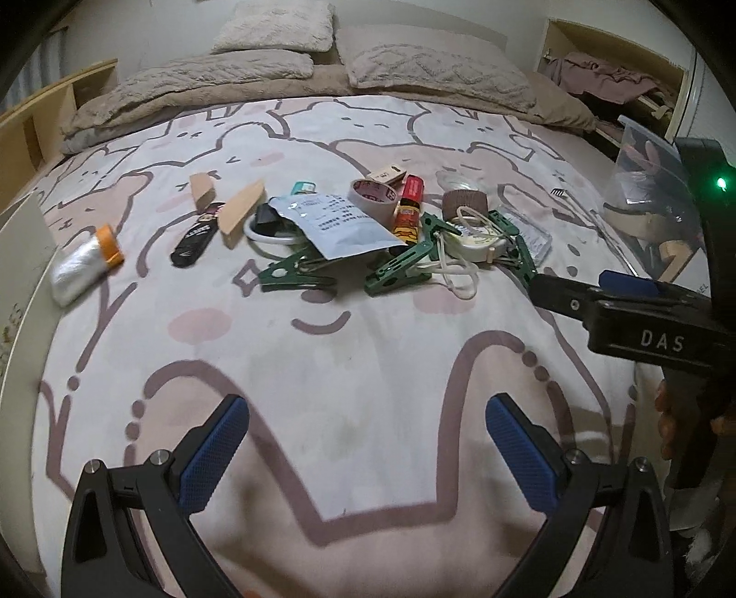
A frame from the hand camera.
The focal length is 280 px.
**Question:** What is the distance between the point at <537, 247> and the point at <311, 520>, measured point to point?
Options: 14.7 centimetres | 29.4 centimetres
**Answer:** 29.4 centimetres

**Question:** What is the distance between the point at <464, 517> and the point at <198, 504>, measured point to point?
Options: 11.7 centimetres | 5.8 centimetres
**Answer:** 11.7 centimetres

**Question:** What is the distance between the point at <350, 398> and the point at <442, 333>, measured point to point?
Options: 11.3 centimetres | 7.2 centimetres
**Answer:** 7.2 centimetres

**Question:** The point at <537, 247> further away than the point at <350, 398>?
Options: No | Yes
**Answer:** Yes

**Question:** Range to the point at <311, 520>?
Options: 10.4 centimetres | 5.8 centimetres | 3.3 centimetres
**Answer:** 10.4 centimetres

**Question:** whether the point at <464, 517> is farther from the viewer than the point at <442, 333>
Options: No | Yes
**Answer:** No

**Question:** Can you tell how far the point at <198, 504> is from the camera?
Options: 6.1 centimetres | 13.0 centimetres
**Answer:** 6.1 centimetres

**Question:** What's the distance to the point at <476, 137> from the camera position?
Options: 84.5 centimetres | 45.5 centimetres | 157.1 centimetres | 291.9 centimetres
**Answer:** 45.5 centimetres

